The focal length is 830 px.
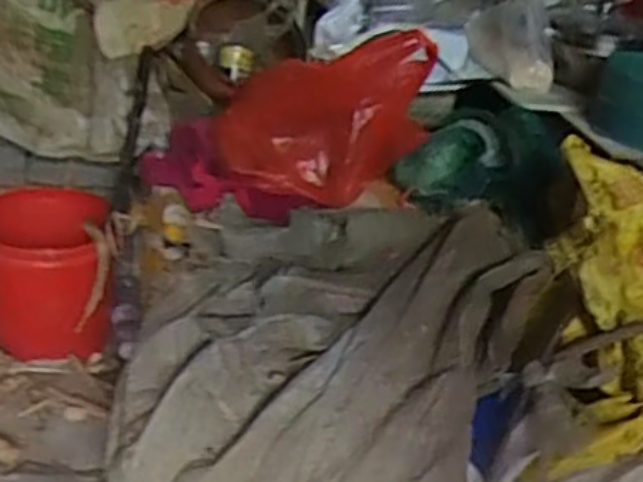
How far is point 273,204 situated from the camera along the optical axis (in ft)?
4.006

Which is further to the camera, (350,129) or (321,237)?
(350,129)

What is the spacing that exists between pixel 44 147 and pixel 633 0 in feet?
3.713

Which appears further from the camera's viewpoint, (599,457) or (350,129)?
(350,129)

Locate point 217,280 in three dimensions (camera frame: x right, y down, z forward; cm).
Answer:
(-13.0, 4.9, 103.7)

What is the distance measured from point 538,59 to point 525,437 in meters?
0.706

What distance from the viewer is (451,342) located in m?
0.984

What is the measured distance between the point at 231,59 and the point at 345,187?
287mm

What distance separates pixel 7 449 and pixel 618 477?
0.883m

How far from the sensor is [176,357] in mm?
1045

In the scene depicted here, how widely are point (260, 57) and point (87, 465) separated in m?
0.693

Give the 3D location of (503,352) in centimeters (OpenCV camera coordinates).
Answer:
(27.2, 16.7, 122.2)

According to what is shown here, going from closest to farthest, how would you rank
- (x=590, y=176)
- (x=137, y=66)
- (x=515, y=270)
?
(x=515, y=270) → (x=590, y=176) → (x=137, y=66)

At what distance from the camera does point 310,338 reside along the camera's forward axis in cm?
102.5

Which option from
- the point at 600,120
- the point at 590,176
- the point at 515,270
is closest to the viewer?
the point at 515,270

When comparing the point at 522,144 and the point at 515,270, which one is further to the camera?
the point at 522,144

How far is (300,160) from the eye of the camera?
1237 millimetres

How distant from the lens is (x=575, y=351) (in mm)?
1233

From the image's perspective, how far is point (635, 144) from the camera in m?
1.355

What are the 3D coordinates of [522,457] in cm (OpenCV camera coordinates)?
(28.0, 30.1, 114.0)

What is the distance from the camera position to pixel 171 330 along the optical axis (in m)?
1.039

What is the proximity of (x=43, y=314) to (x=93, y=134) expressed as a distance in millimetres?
332

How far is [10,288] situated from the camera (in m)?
1.344
